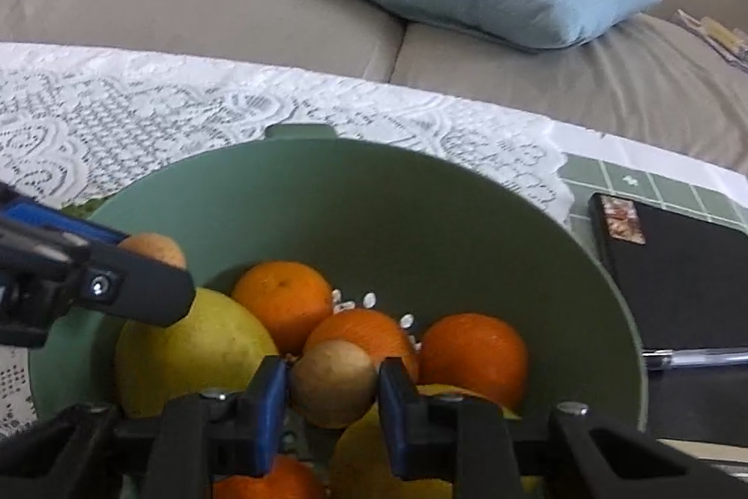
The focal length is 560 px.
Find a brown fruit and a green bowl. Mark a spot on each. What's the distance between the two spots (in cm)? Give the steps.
Brown fruit: at (335, 380), depth: about 13.4 cm
Green bowl: at (414, 230), depth: about 25.0 cm
Difference across the image: about 5.2 cm
Depth difference = 25.0 - 13.4 = 11.6 cm
Straight-line distance = sqrt(difference across the image^2 + depth difference^2) = sqrt(5.2^2 + 11.6^2) = 12.7 cm
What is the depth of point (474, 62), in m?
0.590
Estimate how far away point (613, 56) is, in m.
0.633
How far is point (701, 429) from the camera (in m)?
0.218
